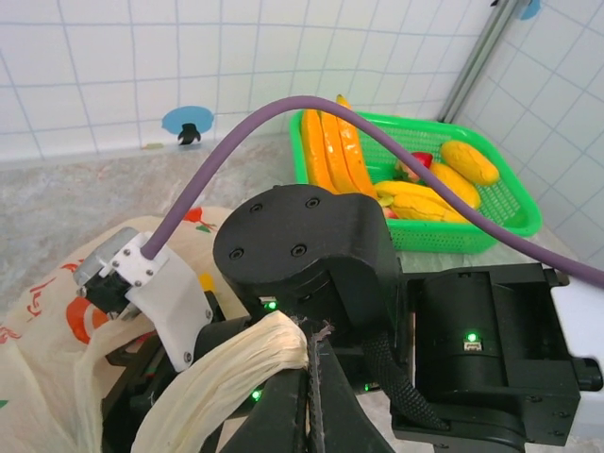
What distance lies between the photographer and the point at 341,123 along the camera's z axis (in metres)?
0.606

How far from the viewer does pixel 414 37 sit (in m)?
0.724

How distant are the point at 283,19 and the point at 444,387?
0.597 m

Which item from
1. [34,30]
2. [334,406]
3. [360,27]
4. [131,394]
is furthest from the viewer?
[360,27]

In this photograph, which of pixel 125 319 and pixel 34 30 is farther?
pixel 34 30

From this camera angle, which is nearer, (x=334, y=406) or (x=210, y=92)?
(x=334, y=406)

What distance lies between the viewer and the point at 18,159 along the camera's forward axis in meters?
0.567

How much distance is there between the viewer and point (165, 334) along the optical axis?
0.615ft

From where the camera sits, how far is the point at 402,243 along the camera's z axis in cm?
54.5

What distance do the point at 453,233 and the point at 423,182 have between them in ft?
0.577

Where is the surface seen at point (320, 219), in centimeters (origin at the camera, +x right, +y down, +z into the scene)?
(0.8, -0.4, 14.7)

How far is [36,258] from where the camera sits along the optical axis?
0.452 metres

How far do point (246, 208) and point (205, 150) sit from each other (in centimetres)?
52.3

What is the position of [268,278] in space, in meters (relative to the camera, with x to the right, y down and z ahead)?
(-0.012, 0.018, 0.134)

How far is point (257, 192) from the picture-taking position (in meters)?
0.605

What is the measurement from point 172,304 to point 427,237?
417 mm

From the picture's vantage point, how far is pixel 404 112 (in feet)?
2.872

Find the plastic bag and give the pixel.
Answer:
(42, 387)
